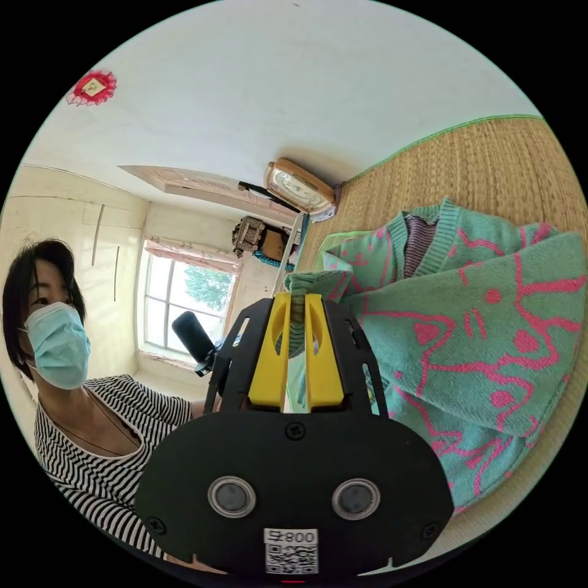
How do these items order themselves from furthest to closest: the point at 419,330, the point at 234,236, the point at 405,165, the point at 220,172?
1. the point at 234,236
2. the point at 220,172
3. the point at 405,165
4. the point at 419,330

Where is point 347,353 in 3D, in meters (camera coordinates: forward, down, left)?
(0.076, 0.026, -0.024)

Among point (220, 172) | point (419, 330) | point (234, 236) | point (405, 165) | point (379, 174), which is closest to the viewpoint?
point (419, 330)

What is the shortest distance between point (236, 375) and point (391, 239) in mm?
360

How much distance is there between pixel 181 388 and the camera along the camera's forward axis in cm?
311.4

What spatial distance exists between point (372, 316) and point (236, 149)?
0.785 m

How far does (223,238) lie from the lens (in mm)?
2584

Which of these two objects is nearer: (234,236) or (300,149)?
(300,149)

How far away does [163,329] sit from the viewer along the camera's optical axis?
3080mm

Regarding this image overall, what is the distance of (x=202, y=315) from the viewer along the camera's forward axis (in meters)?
3.102

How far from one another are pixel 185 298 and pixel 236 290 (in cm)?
111.6

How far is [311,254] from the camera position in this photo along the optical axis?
0.817m

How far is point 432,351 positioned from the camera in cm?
17.2

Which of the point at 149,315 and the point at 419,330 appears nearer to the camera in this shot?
the point at 419,330

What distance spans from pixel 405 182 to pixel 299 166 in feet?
1.462

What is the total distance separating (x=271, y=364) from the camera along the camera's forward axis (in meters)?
0.072

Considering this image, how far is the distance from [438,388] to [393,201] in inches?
15.25

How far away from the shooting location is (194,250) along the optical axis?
2475 millimetres

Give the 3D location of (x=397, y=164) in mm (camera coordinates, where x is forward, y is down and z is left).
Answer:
(312, -341, -255)

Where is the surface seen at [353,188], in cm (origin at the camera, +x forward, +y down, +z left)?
(52.3, -39.5, -20.3)

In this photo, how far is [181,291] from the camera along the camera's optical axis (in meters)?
2.882

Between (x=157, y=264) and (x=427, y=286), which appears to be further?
(x=157, y=264)

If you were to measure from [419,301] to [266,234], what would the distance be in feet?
7.244
